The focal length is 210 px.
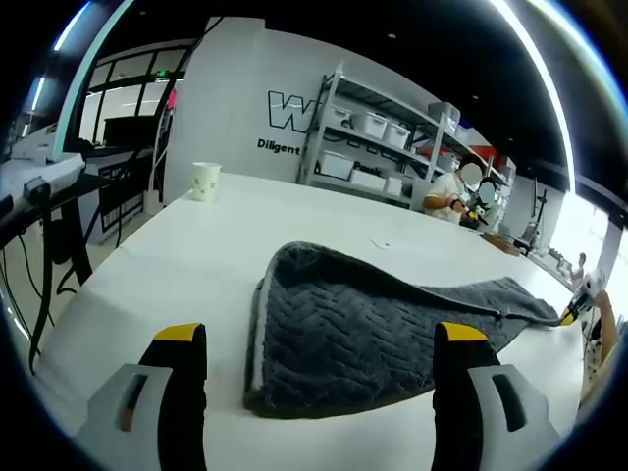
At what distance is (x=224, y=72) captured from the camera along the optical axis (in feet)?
5.667

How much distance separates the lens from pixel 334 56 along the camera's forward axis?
200.1 centimetres

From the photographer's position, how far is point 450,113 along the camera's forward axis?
2133mm

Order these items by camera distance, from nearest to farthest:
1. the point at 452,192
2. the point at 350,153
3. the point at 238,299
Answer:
the point at 238,299 → the point at 452,192 → the point at 350,153

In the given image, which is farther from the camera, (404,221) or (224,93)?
(224,93)

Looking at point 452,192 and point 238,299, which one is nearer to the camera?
point 238,299

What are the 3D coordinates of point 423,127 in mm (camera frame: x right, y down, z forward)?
(1537, -1566, 2467)

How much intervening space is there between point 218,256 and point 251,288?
7.6 centimetres

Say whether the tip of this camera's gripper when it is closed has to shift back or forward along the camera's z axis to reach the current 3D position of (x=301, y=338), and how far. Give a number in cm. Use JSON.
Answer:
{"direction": "forward", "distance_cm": 2.8}

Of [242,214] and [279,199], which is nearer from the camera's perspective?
[242,214]

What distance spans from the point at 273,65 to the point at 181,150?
153.5 centimetres

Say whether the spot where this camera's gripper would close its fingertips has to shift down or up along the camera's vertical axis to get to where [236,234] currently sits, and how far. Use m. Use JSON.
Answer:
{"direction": "up", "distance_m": 0.051}

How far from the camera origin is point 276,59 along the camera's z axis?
6.087ft

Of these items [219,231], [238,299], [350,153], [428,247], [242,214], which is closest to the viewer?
[238,299]

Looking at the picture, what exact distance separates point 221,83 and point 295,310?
2705 mm

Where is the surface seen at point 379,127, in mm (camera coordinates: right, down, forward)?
(646, -1135, 1930)

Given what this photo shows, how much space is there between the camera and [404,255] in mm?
418

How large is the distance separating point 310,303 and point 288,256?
0.173 feet

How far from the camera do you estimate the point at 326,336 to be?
160mm

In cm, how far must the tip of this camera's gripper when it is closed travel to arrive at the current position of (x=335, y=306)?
8.0

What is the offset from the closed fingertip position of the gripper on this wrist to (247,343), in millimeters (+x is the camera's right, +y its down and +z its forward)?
(-53, 36, 17)

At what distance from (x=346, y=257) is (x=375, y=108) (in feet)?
9.528

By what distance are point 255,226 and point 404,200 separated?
7.890 ft

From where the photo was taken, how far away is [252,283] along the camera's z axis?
219mm

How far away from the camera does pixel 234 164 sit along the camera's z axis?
2.296 meters

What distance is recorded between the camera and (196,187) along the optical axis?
0.412m

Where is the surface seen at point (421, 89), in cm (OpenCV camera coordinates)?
(165.6, -231.7, 243.4)
